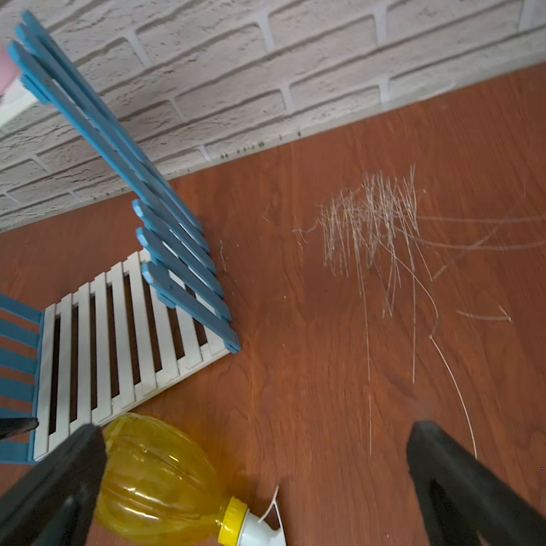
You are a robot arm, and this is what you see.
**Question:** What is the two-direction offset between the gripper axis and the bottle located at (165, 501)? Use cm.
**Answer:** You'd move 7.9 centimeters to the left and 20.0 centimeters down.

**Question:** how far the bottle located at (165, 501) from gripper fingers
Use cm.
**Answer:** Close to 23.4 centimeters.

